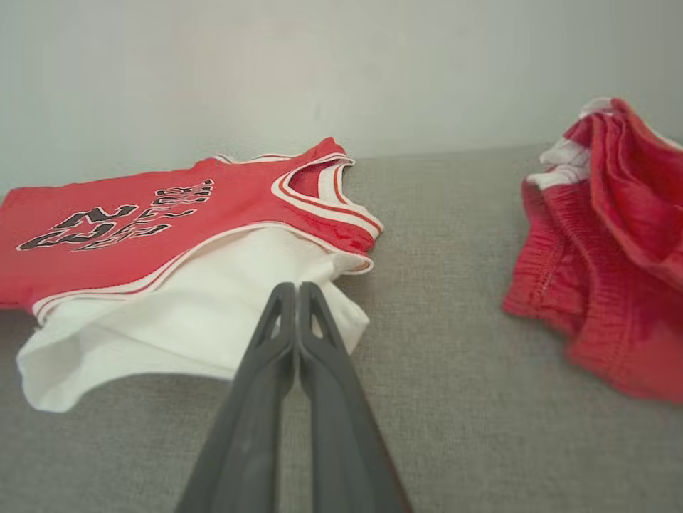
How much farther from the camera is the spot at pixel <289, 196> than the spot at pixel <659, 157>? No need to be exact.
10 centimetres

How far do you reckon the spot at pixel <515, 41> is from the spot at pixel <659, 157>? No need to be exact.
31 centimetres

Give me the depth of the spot at pixel <384, 22>. No need to be exact.
39 centimetres

What's the z-distance of the spot at pixel <515, 41> from the camera? No need to be exact.
39 centimetres

Is the camera more than 75 centimetres away from the spot at pixel <319, 34>?
no

From where this photo was taken, how far away is the spot at pixel <512, 204>? No need to be exact.
25 centimetres

30 centimetres — is the spot at pixel <587, 248> closer than that to the camera?
yes

